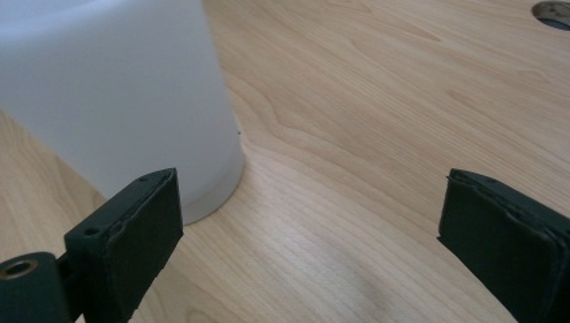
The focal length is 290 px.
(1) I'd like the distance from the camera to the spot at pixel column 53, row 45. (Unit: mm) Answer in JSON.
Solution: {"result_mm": 82}
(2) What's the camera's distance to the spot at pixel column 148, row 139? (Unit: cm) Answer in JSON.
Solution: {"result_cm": 11.8}
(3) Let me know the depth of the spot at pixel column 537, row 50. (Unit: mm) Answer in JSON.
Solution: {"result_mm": 236}
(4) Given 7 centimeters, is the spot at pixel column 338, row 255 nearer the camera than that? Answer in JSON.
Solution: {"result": false}
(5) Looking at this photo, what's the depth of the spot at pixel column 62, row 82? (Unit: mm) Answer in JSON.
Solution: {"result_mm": 90}
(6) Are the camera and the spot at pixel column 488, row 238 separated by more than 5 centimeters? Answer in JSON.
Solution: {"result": true}
